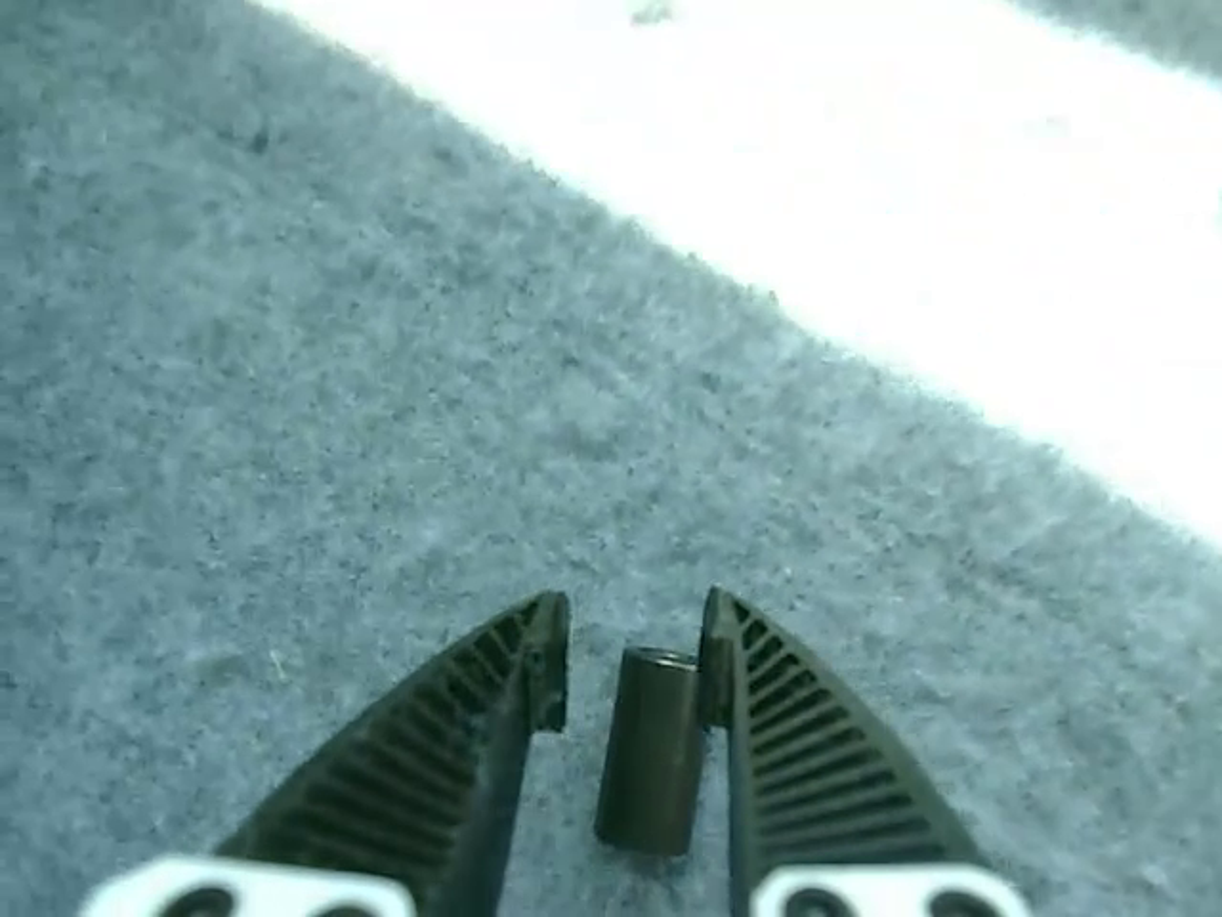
* **true length of the short black sleeve:** 3.5 centimetres
* **width of the short black sleeve:** 1.7 centimetres
